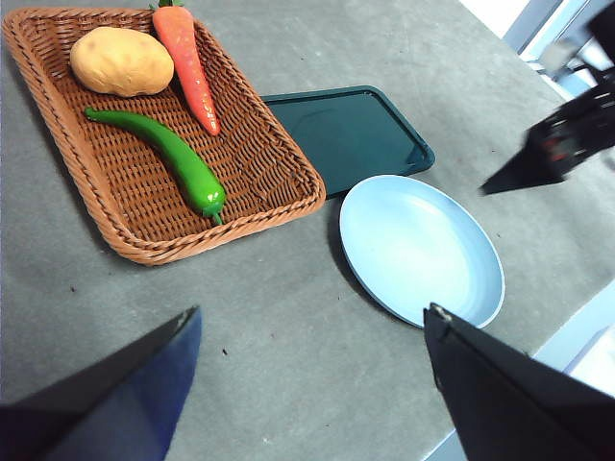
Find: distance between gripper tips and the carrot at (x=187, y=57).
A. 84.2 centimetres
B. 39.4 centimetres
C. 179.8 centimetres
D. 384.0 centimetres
B
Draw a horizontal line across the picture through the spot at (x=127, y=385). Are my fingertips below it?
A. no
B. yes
A
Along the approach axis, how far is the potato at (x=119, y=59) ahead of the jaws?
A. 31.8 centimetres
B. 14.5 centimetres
A
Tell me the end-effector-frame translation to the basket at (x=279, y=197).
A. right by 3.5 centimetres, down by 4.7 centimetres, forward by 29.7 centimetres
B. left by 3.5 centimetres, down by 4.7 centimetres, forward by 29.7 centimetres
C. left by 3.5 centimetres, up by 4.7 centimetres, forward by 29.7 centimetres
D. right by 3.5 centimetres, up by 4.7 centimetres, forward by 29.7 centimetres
B
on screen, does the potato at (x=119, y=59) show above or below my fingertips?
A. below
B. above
B
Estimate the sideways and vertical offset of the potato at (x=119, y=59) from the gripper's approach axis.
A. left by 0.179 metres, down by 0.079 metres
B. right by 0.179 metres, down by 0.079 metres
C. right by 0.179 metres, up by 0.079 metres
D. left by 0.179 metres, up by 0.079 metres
D
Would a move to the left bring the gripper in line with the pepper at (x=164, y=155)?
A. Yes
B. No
A
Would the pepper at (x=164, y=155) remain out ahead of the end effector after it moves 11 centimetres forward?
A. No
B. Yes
B
